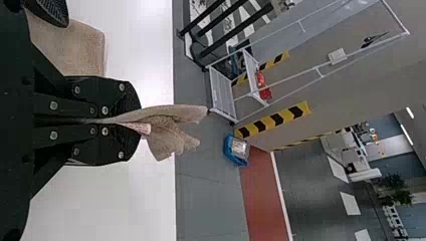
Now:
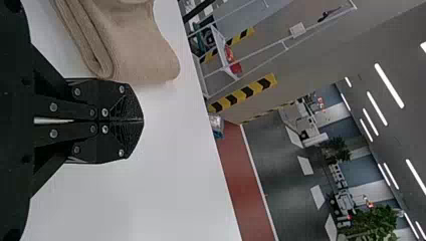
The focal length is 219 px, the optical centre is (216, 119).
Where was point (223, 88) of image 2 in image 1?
[251, 114]
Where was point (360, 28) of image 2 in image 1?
[415, 56]
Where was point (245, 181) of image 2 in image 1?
[270, 215]
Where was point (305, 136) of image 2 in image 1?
[352, 169]
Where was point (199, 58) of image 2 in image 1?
[231, 81]
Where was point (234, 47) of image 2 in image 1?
[266, 72]
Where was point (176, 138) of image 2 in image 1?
[105, 192]
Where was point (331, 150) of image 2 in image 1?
[385, 188]
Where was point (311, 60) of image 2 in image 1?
[352, 90]
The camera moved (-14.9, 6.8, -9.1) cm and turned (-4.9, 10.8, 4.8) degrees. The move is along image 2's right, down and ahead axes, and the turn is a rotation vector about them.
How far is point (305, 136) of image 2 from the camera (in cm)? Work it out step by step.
Match in image 1: (352, 169)
Lens distortion: small
With the camera's turn undone = (352, 169) rotated by (4.9, -10.8, -4.8) degrees = (301, 137)
Disparity in x = 301 - 305 = -4 px, too small to triangulate
Depth: about 861.7 cm
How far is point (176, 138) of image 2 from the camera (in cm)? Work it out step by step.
Match in image 1: (105, 192)
Lens distortion: small
With the camera's turn undone = (105, 192) rotated by (4.9, -10.8, -4.8) degrees = (58, 191)
Disparity in x = 58 - 176 = -118 px
Pixels from centre = 58 - 216 = -158 px
Depth = (focal length * move right - pixels from centre * move ahead) / disparity = (219 * (-14.9) - (-158) * (-9.1)) / (-118) = (-3263.1 - 1437.8) / (-118) = -4700.9 / (-118) = 39.8 cm
